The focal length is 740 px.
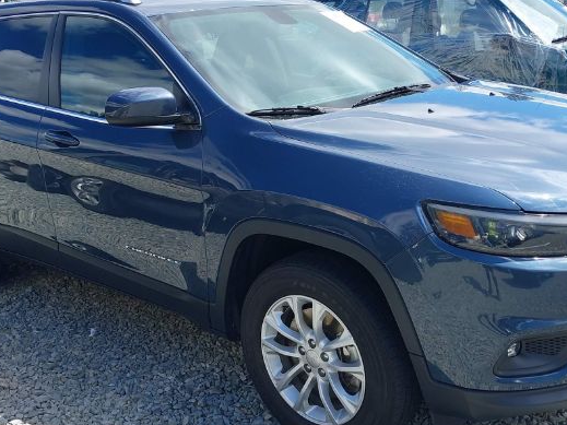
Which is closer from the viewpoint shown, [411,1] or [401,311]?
[401,311]

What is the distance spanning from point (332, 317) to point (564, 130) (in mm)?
1260

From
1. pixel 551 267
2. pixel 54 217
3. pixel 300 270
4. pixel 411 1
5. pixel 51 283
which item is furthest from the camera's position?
pixel 411 1

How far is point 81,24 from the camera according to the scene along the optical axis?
12.8ft

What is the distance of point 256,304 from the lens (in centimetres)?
309

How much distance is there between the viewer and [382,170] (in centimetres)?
267

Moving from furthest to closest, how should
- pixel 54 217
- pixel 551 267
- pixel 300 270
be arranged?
1. pixel 54 217
2. pixel 300 270
3. pixel 551 267

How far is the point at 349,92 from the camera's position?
359 centimetres

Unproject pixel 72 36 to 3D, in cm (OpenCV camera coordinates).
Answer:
(-111, -93, 393)

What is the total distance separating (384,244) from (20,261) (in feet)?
9.10

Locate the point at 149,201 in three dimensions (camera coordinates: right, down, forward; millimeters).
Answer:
(-616, -51, 3422)

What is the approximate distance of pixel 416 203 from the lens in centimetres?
256

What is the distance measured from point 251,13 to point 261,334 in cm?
173

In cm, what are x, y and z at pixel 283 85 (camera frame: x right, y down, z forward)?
(0, -60, 347)

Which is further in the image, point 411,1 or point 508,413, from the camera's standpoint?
point 411,1

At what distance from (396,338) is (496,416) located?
441 mm

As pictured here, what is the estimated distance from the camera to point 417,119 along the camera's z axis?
3.19 meters

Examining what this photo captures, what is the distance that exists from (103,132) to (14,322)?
1573 millimetres

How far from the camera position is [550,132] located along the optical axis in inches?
120

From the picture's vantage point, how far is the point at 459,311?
2509 mm

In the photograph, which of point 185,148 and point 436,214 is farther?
point 185,148

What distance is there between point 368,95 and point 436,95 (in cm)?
35

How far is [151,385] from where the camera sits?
3682mm
